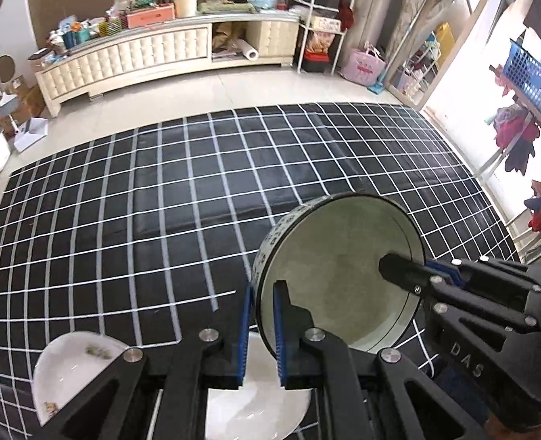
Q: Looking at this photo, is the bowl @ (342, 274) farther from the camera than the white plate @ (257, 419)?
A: no
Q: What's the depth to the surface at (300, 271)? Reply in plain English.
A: Measured from the camera, the surface at (300, 271) is 13.5 cm away.
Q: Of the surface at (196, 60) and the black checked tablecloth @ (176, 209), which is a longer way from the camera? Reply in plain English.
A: Of the surface at (196, 60) and the black checked tablecloth @ (176, 209), the one with the larger depth is the surface at (196, 60).
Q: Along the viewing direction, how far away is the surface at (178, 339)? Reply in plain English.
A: From where the picture was taken, the surface at (178, 339) is about 23.2 cm away.
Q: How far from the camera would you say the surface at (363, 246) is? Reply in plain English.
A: The surface at (363, 246) appears at a camera distance of 14.2 cm.
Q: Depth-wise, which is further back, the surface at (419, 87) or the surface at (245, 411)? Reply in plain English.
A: From the camera's viewpoint, the farther of the surface at (419, 87) and the surface at (245, 411) is the surface at (419, 87).
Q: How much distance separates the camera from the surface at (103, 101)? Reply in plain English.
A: The camera is separated from the surface at (103, 101) by 109.1 cm.
